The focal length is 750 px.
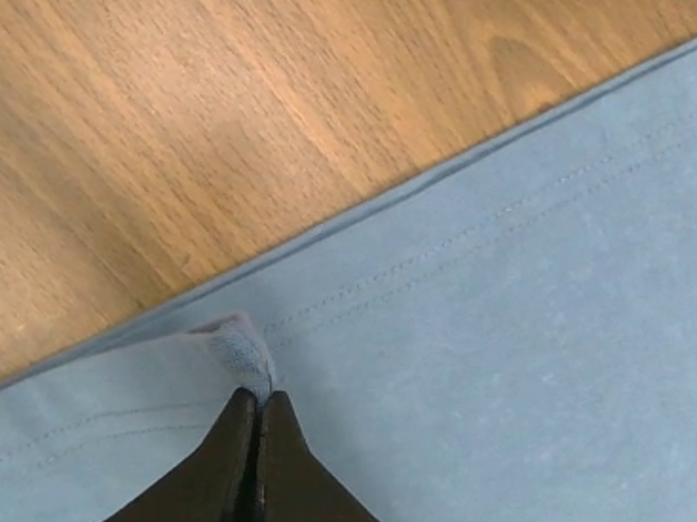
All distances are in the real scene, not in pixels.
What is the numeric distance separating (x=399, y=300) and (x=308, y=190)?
42 mm

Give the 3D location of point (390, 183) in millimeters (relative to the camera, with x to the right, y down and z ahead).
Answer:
(11, -22, 216)

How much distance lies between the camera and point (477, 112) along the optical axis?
21.8 cm

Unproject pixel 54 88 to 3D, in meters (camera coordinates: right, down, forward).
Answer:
(-0.078, -0.046, 0.195)

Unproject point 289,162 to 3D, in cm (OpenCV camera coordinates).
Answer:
(-1.7, -2.7, 21.0)

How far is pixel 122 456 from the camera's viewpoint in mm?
208

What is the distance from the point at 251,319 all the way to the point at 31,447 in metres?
0.073

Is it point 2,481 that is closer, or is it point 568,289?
point 2,481

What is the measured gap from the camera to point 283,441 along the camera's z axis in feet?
0.368

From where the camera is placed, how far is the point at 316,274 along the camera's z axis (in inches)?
8.43

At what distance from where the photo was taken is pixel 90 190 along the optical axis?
0.656 feet

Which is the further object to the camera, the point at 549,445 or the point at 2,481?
the point at 549,445

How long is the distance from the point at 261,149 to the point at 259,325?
50mm

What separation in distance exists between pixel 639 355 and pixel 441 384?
64mm

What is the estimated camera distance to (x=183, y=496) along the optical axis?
89mm

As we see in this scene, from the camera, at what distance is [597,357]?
23.5 centimetres

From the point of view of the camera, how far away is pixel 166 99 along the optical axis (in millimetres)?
201

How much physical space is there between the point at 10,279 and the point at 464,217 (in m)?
0.130

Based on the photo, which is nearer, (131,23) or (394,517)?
(131,23)

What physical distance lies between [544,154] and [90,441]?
0.510ft

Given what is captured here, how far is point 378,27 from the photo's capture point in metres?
0.210
